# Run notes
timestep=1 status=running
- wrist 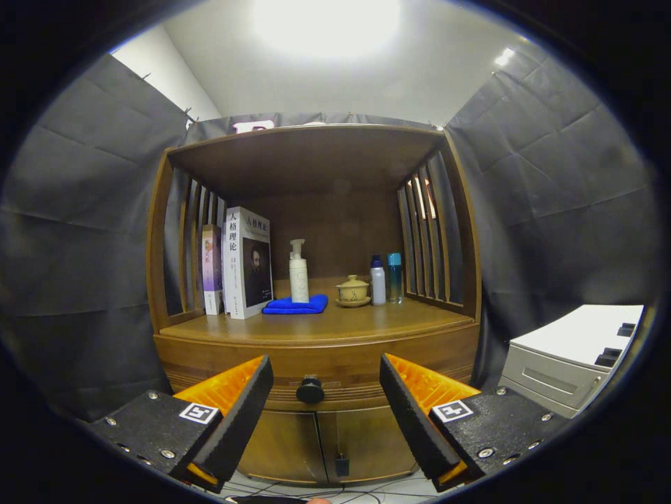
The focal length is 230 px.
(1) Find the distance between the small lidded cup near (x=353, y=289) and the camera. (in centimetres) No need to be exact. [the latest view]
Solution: 54 cm
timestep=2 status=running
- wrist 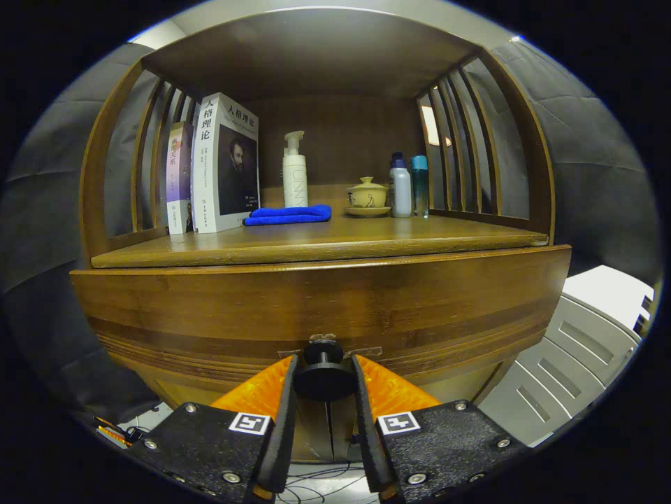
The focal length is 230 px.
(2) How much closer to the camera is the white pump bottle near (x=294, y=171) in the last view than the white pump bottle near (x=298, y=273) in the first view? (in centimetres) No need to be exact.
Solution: 17 cm
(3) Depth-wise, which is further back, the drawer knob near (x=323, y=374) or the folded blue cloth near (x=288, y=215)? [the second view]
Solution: the folded blue cloth
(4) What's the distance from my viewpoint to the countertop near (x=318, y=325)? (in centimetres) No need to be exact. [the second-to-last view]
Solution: 38 cm
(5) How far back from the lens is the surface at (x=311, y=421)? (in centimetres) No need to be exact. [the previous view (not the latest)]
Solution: 27 cm
